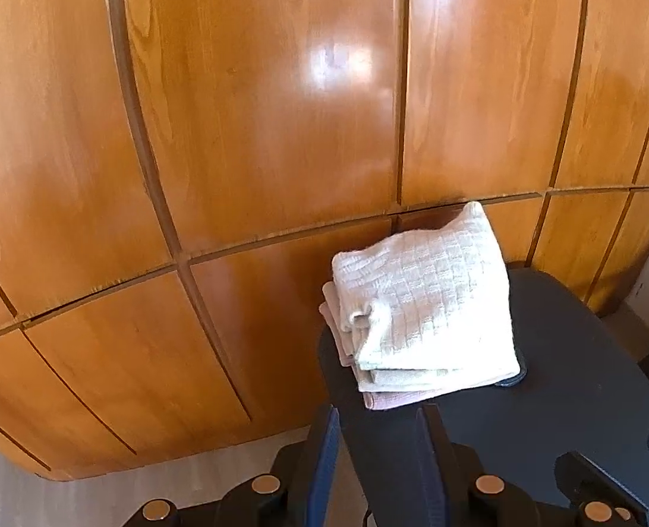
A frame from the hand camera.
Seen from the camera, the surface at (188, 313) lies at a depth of 65.6 cm.
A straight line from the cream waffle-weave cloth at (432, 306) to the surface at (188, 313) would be 44.3 cm long.
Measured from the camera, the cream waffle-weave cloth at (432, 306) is 49.1 cm away.
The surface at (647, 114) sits 60.2 cm from the camera.
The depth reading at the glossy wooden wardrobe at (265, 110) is 48.2 cm.
